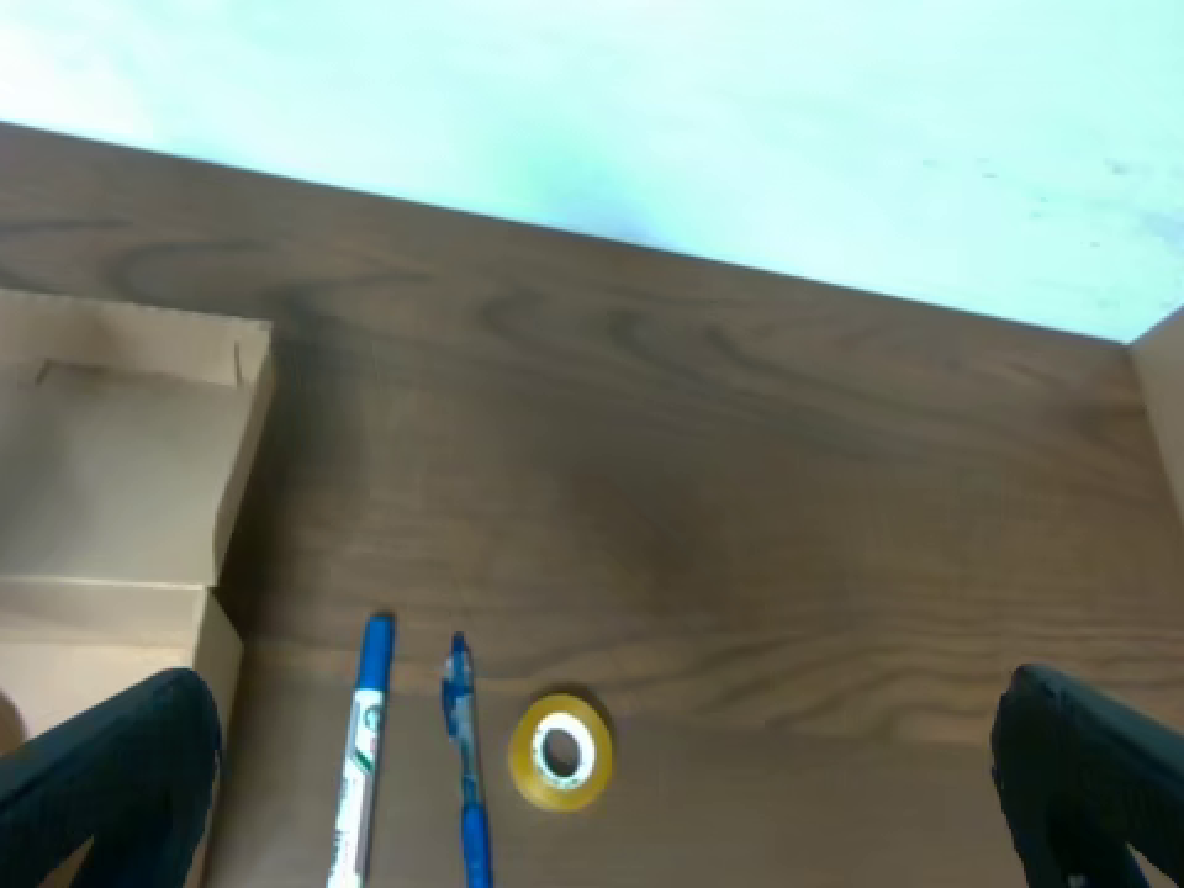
Q1. How much distance separates the camera from the yellow tape roll? I need it in cm. Tell me briefly.
A1. The depth is 41.5 cm.

Q2. How wide is the yellow tape roll where the fingers would close on it? I need it in cm. Tell me briefly.
A2. Probably around 5.5 cm.

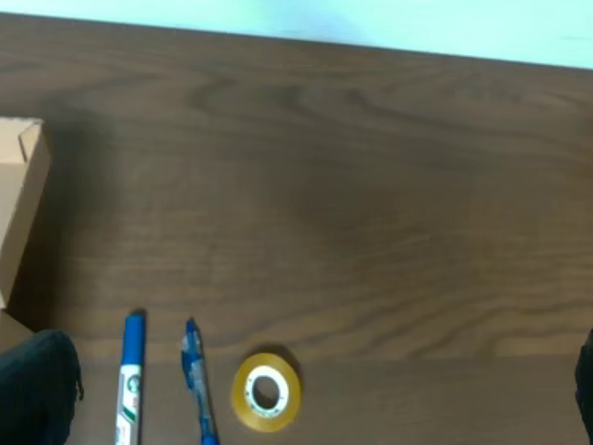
Q3. How much distance separates the camera from the marker at <129, 391>? I need it in cm. Tell me briefly.
A3. The depth is 38.3 cm.

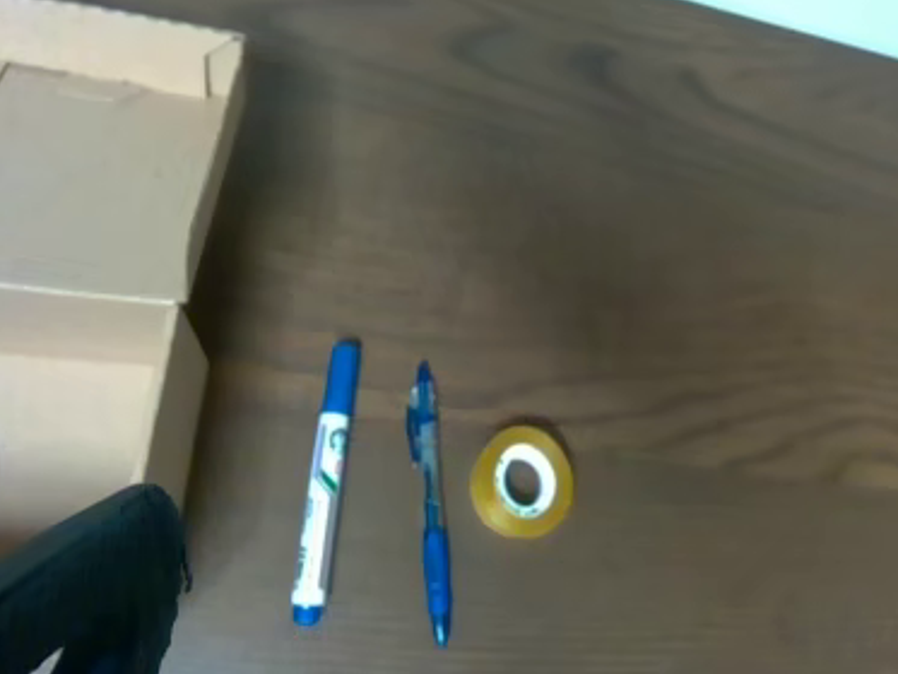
Q4. How much distance separates the camera from the yellow tape roll? I need it in cm. Tell me briefly.
A4. The depth is 41.3 cm.

